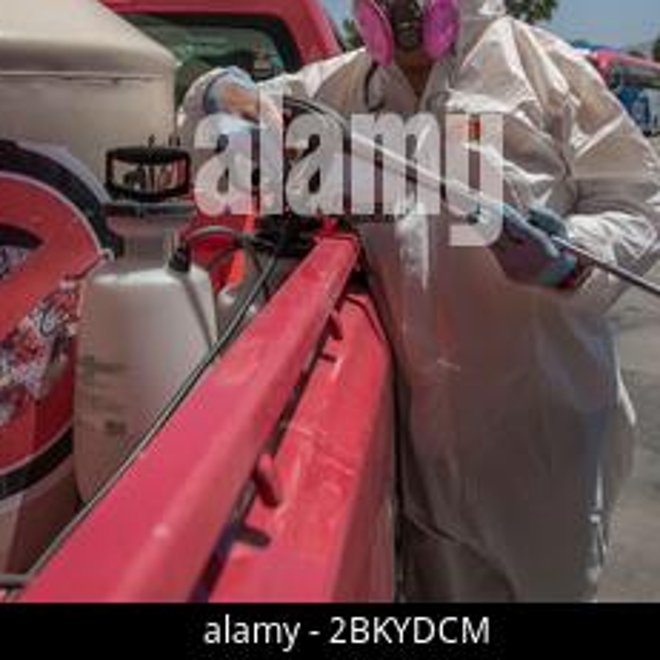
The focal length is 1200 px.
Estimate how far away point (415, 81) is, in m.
2.22
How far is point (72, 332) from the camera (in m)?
1.37
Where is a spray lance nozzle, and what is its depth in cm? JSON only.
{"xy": [558, 252], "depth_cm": 178.6}
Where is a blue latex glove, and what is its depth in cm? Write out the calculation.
Pixel: (535, 247)
Opposite edges: (501, 210), (564, 287)
Size in pixels = √((564 − 501)² + (287 − 210)²) = 99 px
Physical size ≈ 14.8 cm
Distance = focal length × physical size ÷ size in pixels = 1200 × 14.8 ÷ 99 = 179.4 cm
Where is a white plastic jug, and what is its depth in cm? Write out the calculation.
Pixel: (135, 338)
Opposite edges: (90, 498), (170, 204)
Size in pixels = √((170 − 90)² + (498 − 204)²) = 305 px
Physical size ≈ 34.0 cm
Distance = focal length × physical size ÷ size in pixels = 1200 × 34.0 ÷ 305 = 133.8 cm
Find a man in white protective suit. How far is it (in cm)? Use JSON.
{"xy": [461, 307], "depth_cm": 197.8}
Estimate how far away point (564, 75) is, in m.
2.10
